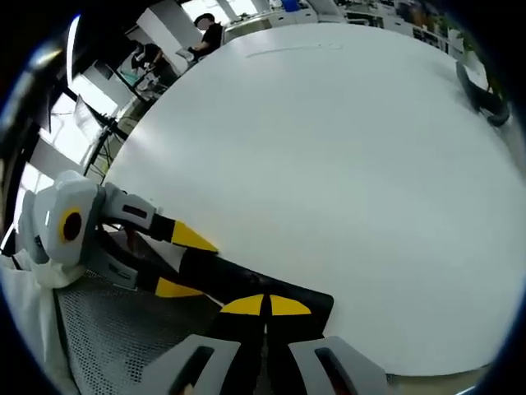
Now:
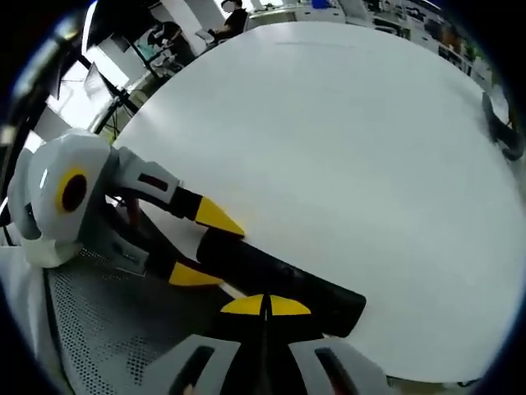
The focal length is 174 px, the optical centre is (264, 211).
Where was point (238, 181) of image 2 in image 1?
[212, 199]
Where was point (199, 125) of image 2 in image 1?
[178, 150]
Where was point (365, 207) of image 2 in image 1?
[327, 208]
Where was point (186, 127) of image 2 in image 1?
[168, 152]
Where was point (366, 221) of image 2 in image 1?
[329, 221]
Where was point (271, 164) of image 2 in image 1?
[238, 180]
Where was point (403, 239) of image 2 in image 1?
[372, 234]
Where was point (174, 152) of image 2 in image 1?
[159, 178]
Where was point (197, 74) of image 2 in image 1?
[177, 98]
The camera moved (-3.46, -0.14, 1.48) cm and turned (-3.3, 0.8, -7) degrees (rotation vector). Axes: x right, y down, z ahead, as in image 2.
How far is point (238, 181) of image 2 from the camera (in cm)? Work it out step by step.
In image 1: (212, 199)
Lens distortion: small
With the camera's turn undone = (212, 199) rotated by (3.3, -0.8, 7) degrees = (211, 182)
Shift in x = 211 − 238 = -27 px
Pixels from centre = 211 − 264 = -53 px
Depth = (focal length × move right − pixels from centre × move ahead) / shift = (174 × (-3.46) − (-53) × 1.48) / (-27) = (-602.04 − (-78.44)) / (-27) = -523.6 / (-27) = 19.4 cm
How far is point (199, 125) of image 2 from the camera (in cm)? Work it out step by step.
In image 1: (178, 150)
Lens distortion: too large to triangulate
Depth ≈ 25.1 cm
